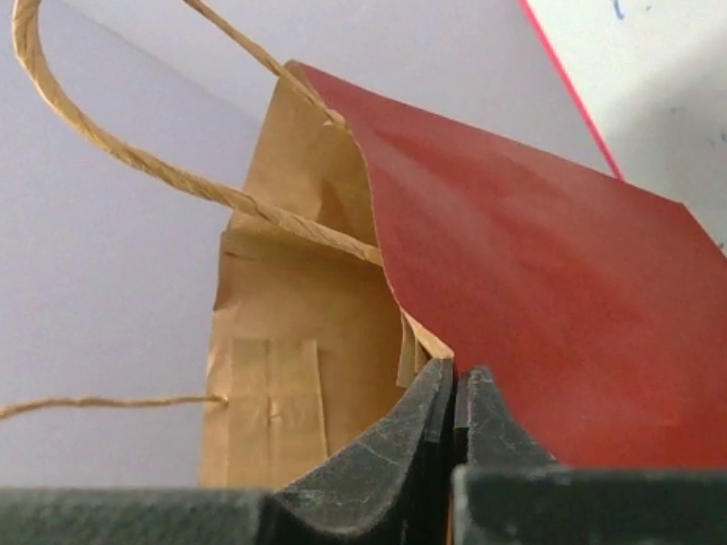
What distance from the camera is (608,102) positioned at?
49.9 cm

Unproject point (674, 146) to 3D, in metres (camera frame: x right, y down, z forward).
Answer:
(0.231, -0.095, 0.478)

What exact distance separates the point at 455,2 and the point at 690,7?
201mm

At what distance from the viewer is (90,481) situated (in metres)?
0.586

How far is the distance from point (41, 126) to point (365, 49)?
288 millimetres

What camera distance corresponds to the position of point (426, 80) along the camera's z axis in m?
0.644

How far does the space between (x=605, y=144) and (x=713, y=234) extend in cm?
11.0

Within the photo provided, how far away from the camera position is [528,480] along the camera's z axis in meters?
0.034

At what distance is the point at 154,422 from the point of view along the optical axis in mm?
624

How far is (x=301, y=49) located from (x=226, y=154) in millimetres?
140

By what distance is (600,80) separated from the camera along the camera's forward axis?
19.48 inches

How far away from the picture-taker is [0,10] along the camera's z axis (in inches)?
25.98

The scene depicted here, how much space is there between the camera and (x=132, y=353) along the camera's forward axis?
632mm

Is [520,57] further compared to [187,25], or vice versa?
[187,25]

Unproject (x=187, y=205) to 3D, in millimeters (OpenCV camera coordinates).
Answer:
(-165, -64, 698)

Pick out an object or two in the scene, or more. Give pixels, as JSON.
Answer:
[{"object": "loop handles", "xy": [124, 158]}]

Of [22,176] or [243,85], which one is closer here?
[22,176]

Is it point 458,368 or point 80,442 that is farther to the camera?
point 80,442
